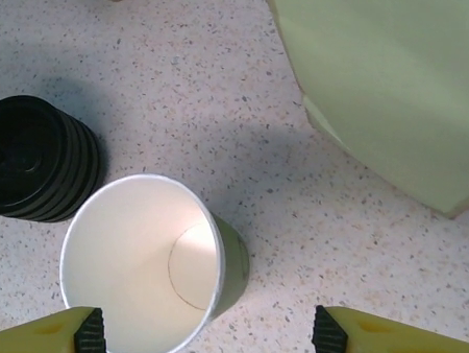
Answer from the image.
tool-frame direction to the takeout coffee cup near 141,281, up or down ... Down.
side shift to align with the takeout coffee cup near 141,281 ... Left: 4.2 centimetres.
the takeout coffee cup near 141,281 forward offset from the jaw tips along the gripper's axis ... 14.1 centimetres.
